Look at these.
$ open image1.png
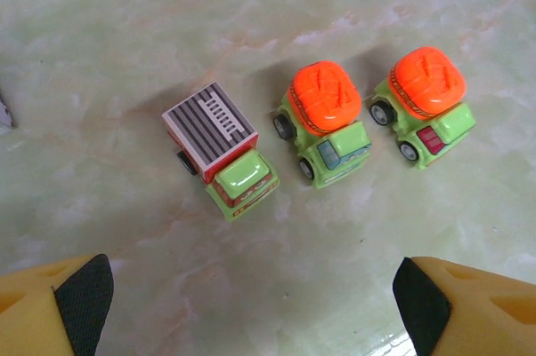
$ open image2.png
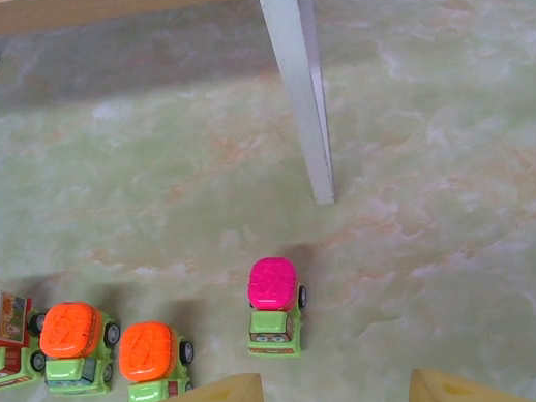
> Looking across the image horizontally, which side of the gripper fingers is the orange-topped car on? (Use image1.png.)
right
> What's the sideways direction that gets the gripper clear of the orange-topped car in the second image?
right
